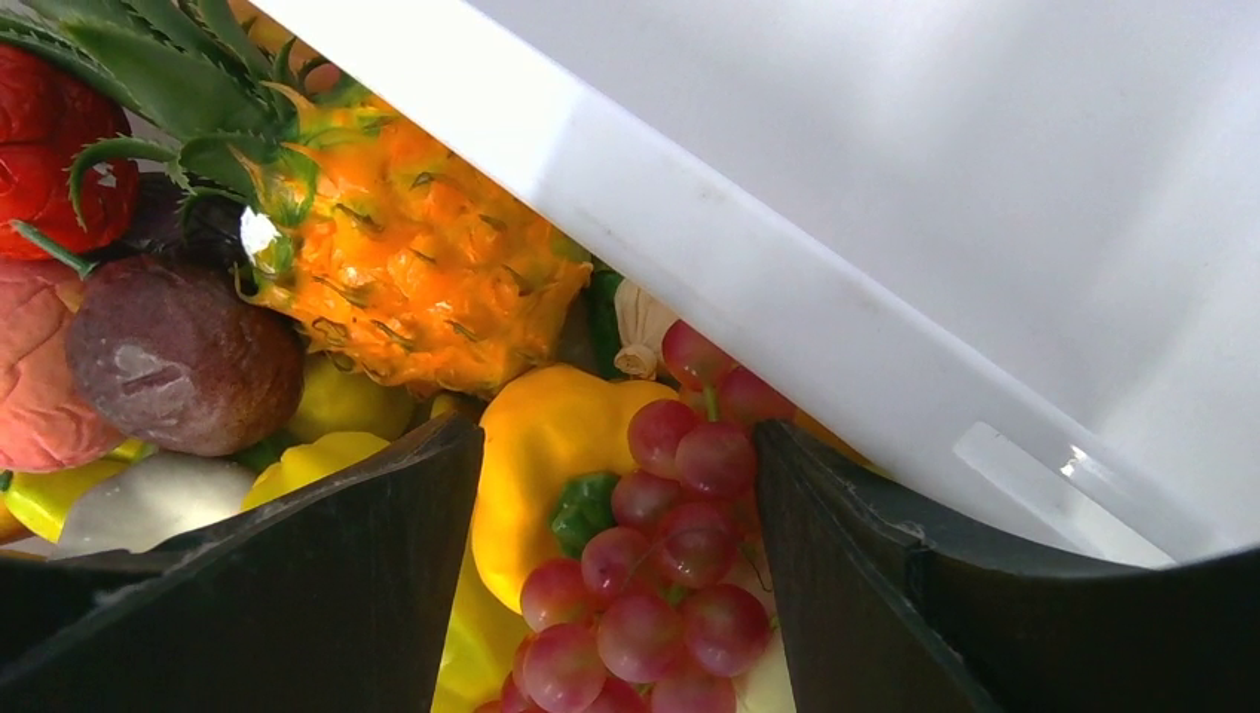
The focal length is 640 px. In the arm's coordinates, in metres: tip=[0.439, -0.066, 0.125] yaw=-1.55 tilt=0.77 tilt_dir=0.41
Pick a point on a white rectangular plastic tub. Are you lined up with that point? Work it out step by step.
White rectangular plastic tub: pixel (924, 192)
Where the gripper would land, going straight down: (637, 414)
Error right in the picture ≈ 0.070 m
Error up in the picture ≈ 0.061 m
Picture right, in the arm's axes = (cos(yaw), sin(yaw)) = (cos(-1.55), sin(-1.55)) = (0.021, -1.000)
Picture up, in the arm's axes = (-sin(yaw), cos(yaw)) = (1.000, 0.021)
Move = error right × picture right + error up × picture up = 0.070 × (0.021, -1.000) + 0.061 × (1.000, 0.021) = (0.062, -0.069) m
Goal = tip + move = (0.439, -0.066) + (0.062, -0.069) = (0.501, -0.135) m
Distance to move = √(0.062² + (-0.069)²) = 0.093 m
Lined up (within 0.02 m)? 0.093 ≥ 0.02, so no
